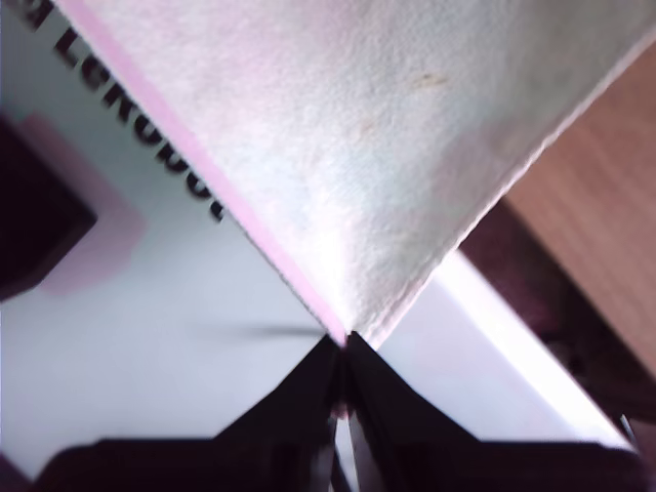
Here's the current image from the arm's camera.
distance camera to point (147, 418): 28 cm
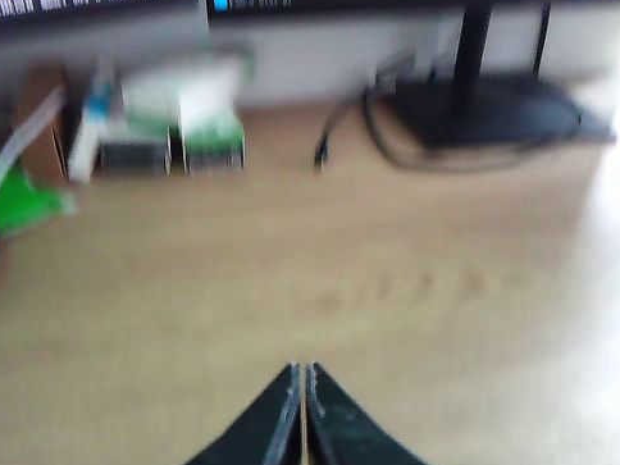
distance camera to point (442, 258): 37 cm
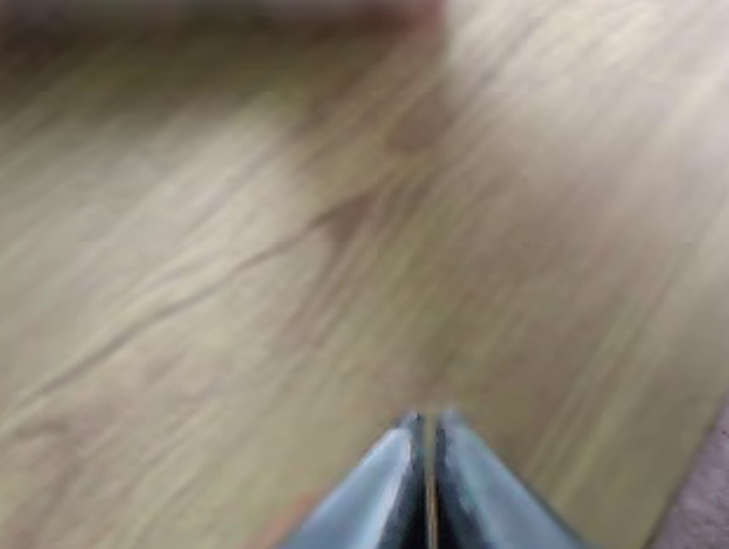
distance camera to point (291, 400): 23 cm
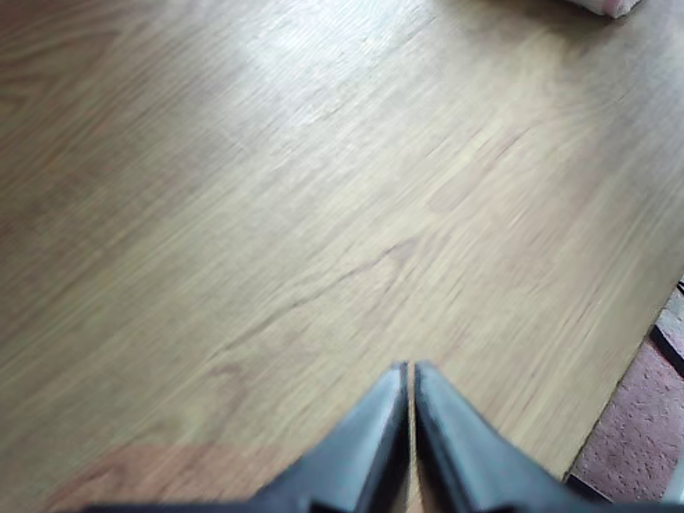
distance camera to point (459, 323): 24 cm
